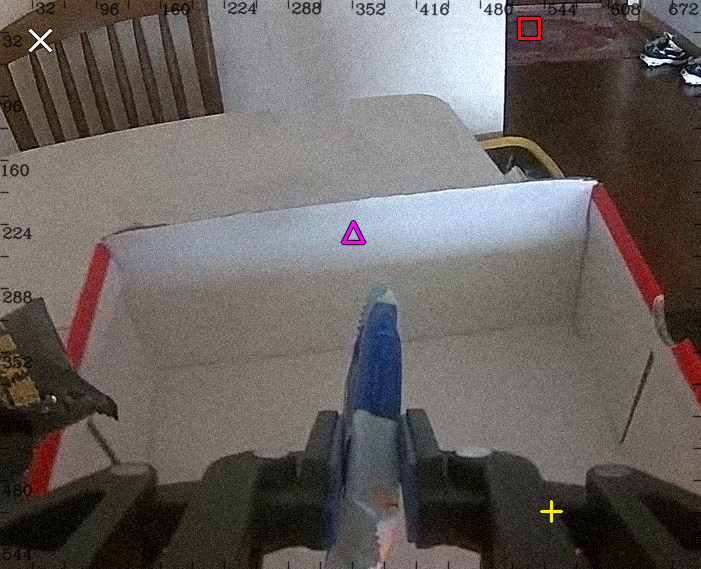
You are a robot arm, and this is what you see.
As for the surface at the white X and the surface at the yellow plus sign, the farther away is the surface at the white X.
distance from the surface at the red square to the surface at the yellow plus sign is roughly 2960 mm
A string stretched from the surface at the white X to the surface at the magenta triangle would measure 1027 mm.
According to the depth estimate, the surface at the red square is 2676 mm from the camera.
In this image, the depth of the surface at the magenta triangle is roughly 349 mm.
